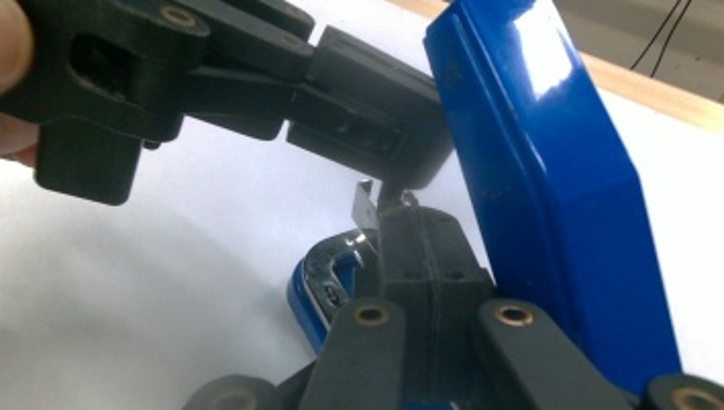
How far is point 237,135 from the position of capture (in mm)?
219

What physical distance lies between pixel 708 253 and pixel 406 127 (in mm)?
164

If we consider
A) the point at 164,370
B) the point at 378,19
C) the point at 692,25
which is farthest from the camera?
the point at 692,25

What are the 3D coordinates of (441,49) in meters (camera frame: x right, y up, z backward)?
(0.016, 0.032, -0.091)

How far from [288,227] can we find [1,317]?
0.10 meters

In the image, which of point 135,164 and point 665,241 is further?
point 665,241

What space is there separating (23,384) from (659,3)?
1.41 metres

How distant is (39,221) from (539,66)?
7.23 inches

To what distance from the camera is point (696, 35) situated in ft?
3.59

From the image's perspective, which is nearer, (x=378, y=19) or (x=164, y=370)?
(x=164, y=370)

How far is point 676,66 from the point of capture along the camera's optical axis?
1.15 m

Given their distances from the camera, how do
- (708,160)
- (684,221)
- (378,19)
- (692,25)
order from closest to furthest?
(684,221)
(708,160)
(378,19)
(692,25)

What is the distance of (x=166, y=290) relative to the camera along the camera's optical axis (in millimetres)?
152

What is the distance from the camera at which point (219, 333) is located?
141mm

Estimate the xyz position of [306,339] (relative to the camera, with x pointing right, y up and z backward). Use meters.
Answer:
(-0.017, -0.043, -0.141)

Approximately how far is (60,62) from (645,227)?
0.303 ft

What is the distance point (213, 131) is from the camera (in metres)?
0.22

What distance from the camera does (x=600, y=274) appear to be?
75 mm

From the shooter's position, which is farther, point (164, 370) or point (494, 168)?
point (164, 370)

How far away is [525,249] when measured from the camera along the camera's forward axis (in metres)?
0.08

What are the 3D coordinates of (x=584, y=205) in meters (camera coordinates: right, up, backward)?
(0.039, 0.000, -0.076)

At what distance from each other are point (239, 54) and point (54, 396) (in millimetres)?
116

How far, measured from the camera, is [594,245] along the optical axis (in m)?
0.07
